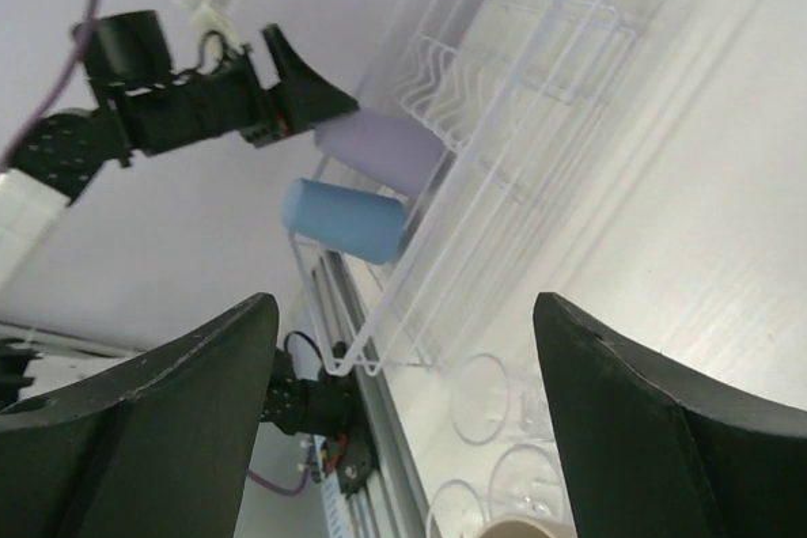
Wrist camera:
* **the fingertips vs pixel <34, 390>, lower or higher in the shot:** higher
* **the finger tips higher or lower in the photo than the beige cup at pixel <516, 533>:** higher
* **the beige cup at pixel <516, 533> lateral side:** right
